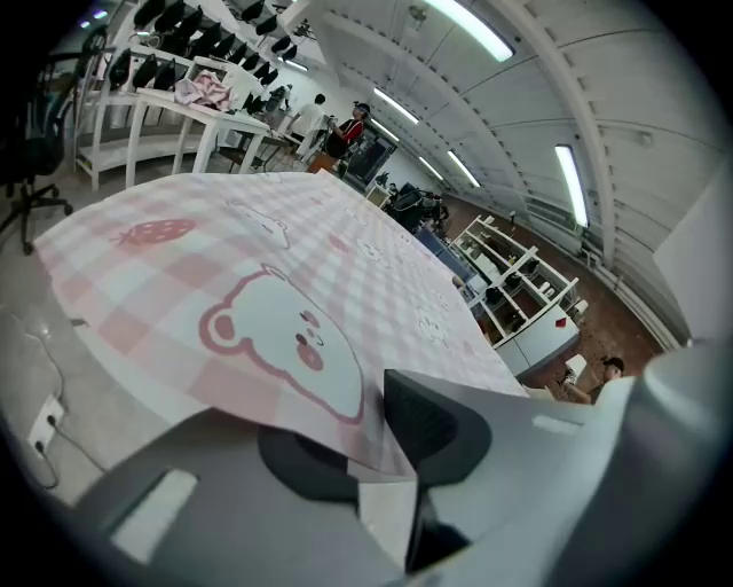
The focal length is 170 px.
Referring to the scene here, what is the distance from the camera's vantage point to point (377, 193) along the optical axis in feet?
15.467

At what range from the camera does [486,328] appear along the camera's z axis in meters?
2.895

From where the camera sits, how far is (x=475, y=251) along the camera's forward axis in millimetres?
3554

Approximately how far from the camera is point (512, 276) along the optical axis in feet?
8.364

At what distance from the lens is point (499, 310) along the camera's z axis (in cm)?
287.1

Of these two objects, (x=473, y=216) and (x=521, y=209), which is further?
(x=473, y=216)

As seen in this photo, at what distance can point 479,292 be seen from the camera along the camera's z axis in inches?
118.30

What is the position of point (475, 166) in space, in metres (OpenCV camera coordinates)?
(2.775, -3.204, 3.468)

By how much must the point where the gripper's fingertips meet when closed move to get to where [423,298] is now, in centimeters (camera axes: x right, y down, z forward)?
(10.0, -3.7, 22.1)

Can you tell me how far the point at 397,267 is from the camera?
35.1 centimetres

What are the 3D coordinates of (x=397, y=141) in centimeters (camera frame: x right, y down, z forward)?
(100.5, -509.4, 477.2)

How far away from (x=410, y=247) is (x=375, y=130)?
22.844ft

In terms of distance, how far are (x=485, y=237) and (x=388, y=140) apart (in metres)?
4.681

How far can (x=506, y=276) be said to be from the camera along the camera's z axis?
2647mm

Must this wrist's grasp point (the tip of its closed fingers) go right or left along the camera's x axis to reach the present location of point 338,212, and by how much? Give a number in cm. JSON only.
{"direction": "left", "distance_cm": 6.2}

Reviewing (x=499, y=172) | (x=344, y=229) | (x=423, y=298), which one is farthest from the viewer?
(x=499, y=172)

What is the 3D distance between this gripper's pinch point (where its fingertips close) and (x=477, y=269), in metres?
4.105

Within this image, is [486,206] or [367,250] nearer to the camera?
[367,250]

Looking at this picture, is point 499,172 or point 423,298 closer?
point 423,298

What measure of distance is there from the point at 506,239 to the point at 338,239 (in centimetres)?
409.4

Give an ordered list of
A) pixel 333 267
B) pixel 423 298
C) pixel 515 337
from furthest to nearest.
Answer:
pixel 515 337, pixel 423 298, pixel 333 267

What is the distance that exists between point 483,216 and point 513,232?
1246 millimetres

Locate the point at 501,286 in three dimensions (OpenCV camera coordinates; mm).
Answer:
(2475, -83, 2763)

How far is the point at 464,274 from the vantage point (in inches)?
84.10

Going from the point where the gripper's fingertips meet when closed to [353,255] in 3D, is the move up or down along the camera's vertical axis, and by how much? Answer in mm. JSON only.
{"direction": "up", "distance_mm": 101}

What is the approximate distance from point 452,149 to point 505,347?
487.2cm

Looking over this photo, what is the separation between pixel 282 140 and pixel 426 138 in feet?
15.509
